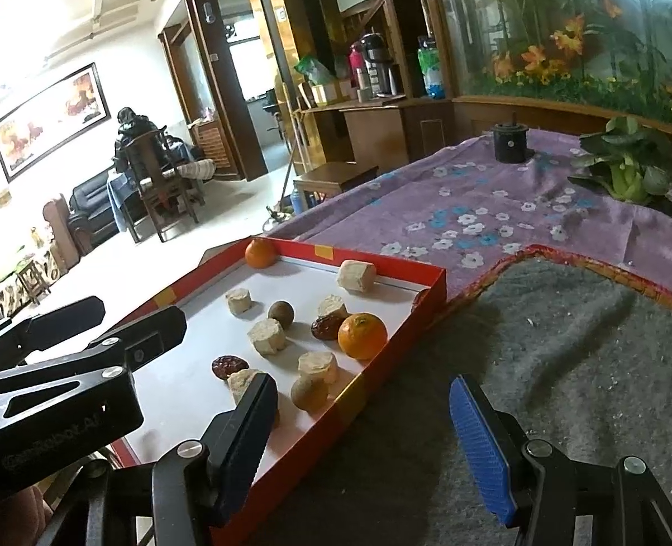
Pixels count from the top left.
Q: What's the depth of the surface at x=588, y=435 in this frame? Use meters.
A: 0.141 meters
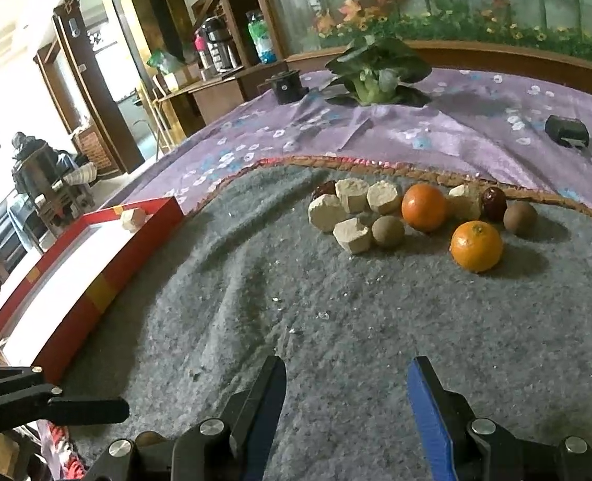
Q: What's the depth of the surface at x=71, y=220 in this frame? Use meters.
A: 2.937 meters
